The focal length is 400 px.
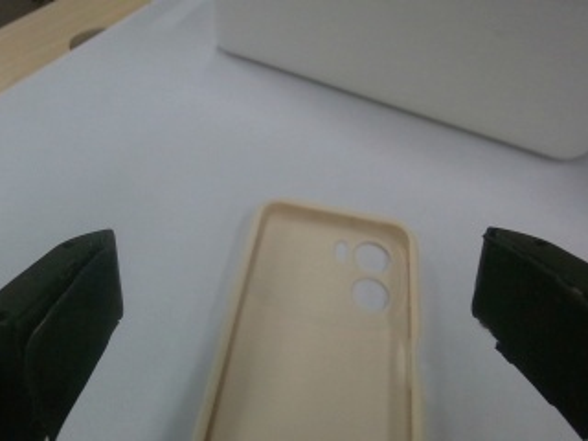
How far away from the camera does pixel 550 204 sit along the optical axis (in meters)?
0.246

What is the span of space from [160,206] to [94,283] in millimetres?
131

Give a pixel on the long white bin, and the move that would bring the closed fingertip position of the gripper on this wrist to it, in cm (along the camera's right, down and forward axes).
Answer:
(456, 63), offset (9.4, -9.9, 12.5)

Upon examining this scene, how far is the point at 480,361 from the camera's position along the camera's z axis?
0.179 m

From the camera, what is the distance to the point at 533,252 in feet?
0.280

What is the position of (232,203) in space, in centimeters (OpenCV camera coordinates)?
(-3.3, -0.9, 21.2)

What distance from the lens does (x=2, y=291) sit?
0.063 m

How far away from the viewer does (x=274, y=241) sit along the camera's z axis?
0.659 feet

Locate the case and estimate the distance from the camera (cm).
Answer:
(318, 339), 17.3 cm

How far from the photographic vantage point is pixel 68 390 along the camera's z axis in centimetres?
6.8

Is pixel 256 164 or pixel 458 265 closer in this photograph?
pixel 458 265

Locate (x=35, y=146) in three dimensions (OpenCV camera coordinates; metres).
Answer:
(-0.148, -0.043, 0.216)

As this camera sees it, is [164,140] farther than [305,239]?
Yes

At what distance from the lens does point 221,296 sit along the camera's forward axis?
178 mm

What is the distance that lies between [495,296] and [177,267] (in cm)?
13.5

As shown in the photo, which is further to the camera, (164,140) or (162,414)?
(164,140)

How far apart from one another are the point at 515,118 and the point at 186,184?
0.201 m

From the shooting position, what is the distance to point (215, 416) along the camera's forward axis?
14.8cm

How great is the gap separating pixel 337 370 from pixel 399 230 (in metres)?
0.079
